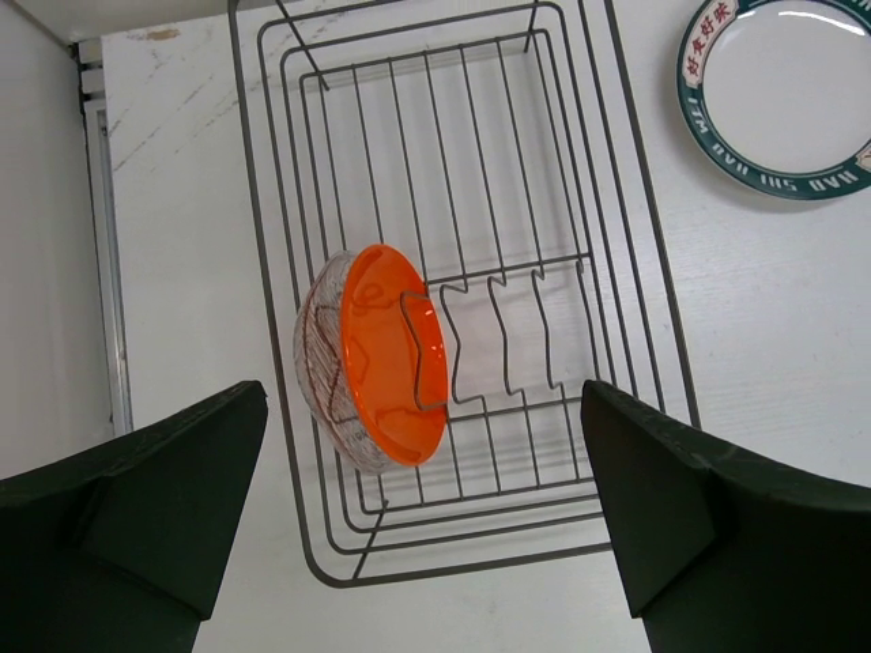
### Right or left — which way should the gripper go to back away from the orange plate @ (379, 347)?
right

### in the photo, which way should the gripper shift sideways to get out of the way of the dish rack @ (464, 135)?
left

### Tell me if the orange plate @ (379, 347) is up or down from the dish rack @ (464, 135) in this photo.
down

